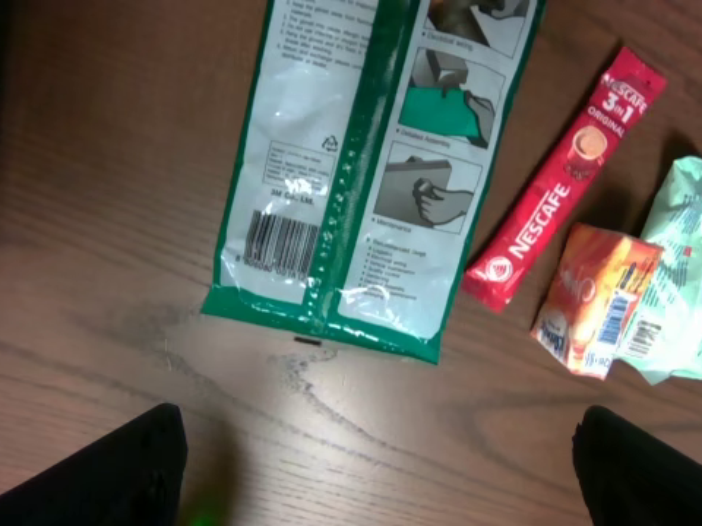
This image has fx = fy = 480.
[request] Which way do you tap the green packet near 388,79, left or right in this view, to open the gap between it and the barcode near 280,235?
[a] right
[b] left
[reply] [a]
[request] Is it wrong to say the orange packet near 609,262 isn't to the left of the green packet near 388,79?
[a] yes
[b] no
[reply] [b]
[request] After giving the photo a quarter turn to the left, is the gripper below or above the barcode near 280,235?
[a] below
[b] above
[reply] [b]
[request] Taking the top-left corner as the origin, which would have the minimum y pixel coordinate, the green packet near 388,79 or the orange packet near 609,262?
[a] the orange packet
[b] the green packet
[reply] [b]
[request] Does the left side of the frame lie nearer to the orange packet near 609,262 than the right side does?
[a] yes
[b] no
[reply] [b]
